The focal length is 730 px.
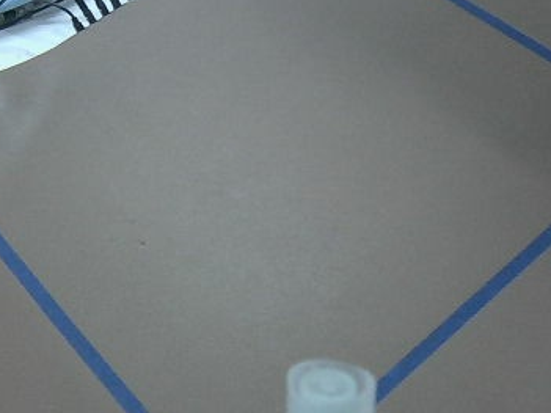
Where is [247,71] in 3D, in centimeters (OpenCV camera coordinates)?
(-2.2, -10.6, 58.5)

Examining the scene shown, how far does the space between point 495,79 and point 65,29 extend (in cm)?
45.9

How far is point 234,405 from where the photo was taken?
1.398ft

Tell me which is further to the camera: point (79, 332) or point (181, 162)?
point (181, 162)

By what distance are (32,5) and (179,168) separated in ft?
1.194

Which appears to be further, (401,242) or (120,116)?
(120,116)

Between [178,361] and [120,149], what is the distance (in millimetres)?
183

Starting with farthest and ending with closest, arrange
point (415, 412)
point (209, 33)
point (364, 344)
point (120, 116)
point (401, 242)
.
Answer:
point (209, 33)
point (120, 116)
point (401, 242)
point (364, 344)
point (415, 412)

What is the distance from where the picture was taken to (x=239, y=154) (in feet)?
1.763

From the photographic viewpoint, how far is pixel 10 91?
59.8 cm

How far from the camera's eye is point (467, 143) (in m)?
0.522

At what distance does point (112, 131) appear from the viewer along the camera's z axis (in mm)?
563

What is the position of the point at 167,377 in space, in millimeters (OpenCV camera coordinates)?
(-67, 105, 441)

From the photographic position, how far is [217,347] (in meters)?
0.450

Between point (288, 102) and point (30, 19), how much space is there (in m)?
0.379

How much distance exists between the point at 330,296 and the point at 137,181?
0.170 m

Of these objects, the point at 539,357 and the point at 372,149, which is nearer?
the point at 539,357

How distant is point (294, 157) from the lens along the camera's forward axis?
530 mm

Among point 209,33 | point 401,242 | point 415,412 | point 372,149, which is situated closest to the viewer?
point 415,412

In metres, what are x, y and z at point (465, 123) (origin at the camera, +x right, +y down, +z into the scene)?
(0.137, -0.060, 0.533)

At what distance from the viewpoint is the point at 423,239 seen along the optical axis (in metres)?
0.480

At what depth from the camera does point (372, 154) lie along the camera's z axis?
1.722 feet

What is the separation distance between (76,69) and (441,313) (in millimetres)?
356
